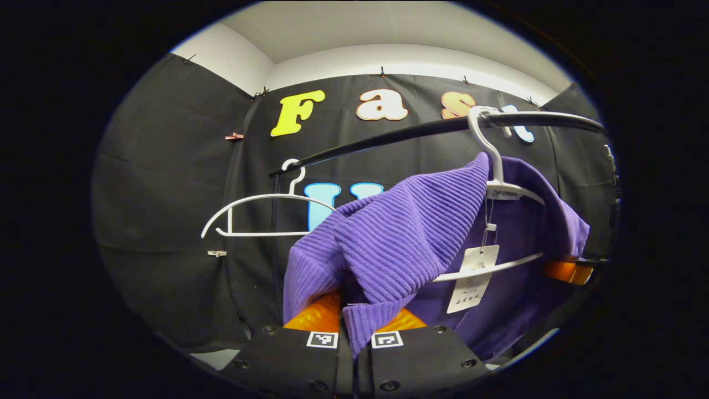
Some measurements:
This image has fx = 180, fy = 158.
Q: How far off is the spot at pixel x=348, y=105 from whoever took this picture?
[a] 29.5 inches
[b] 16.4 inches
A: a
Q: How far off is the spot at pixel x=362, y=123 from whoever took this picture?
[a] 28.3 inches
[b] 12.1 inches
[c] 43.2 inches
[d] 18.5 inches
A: a
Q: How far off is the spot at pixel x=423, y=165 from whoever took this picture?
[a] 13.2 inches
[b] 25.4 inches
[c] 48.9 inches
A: b
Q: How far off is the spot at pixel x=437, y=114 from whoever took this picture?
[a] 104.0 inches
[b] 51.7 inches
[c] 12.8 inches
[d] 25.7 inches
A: d
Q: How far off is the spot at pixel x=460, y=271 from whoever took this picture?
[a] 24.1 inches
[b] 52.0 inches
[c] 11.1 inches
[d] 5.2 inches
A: d
